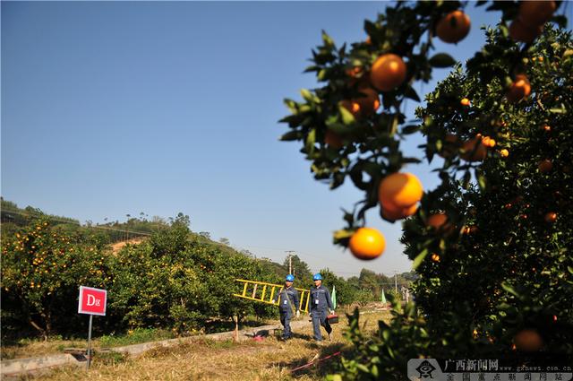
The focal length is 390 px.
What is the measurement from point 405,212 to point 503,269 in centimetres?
233

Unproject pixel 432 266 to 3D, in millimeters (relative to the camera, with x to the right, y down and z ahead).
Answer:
(1562, 812, 4211)

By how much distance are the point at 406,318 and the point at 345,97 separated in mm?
1249

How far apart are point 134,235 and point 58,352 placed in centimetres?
6666

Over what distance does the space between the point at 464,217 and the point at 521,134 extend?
72.3 inches

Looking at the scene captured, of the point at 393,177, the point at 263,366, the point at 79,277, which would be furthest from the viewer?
the point at 79,277

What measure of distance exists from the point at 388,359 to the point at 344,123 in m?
1.18

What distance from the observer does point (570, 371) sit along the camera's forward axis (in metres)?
2.47

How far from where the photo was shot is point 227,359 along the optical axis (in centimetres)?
796

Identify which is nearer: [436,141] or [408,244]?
[436,141]

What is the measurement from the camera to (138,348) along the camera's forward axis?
885 cm

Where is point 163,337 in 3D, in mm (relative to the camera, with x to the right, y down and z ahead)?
(-3679, 4388, 11789)

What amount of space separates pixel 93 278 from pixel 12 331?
9.57 ft

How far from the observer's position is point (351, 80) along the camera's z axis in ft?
6.06

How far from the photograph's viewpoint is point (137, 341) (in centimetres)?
1112

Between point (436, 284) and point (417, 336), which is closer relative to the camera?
point (417, 336)

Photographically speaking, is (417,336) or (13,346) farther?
(13,346)

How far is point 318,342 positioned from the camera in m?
9.80

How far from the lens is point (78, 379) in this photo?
20.7 feet

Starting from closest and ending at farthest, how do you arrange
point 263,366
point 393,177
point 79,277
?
point 393,177 < point 263,366 < point 79,277

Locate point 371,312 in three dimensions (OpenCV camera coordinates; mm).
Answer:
(5378, 7740, 25078)

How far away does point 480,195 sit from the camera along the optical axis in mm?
3670

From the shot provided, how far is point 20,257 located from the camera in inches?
420
